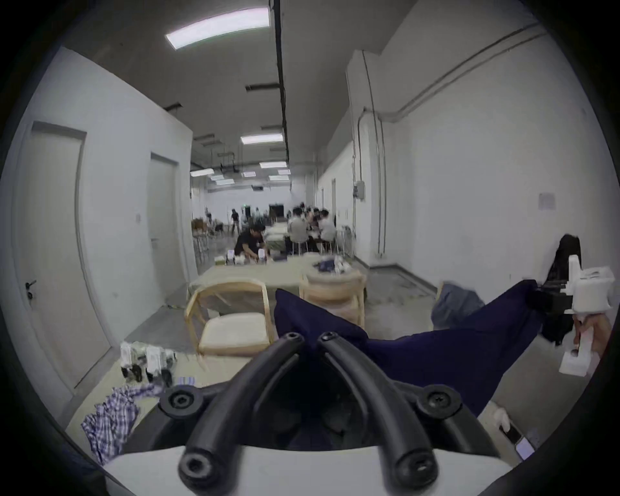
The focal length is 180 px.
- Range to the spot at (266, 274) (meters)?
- Close to 2.117 meters.
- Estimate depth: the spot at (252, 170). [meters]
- 6.230 meters, roughly.
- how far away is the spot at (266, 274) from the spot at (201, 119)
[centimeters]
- Best guess: 616.3 centimeters.
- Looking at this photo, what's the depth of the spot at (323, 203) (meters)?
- That's 6.595 meters.
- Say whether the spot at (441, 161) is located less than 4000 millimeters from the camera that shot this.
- yes
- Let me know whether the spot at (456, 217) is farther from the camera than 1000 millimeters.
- yes
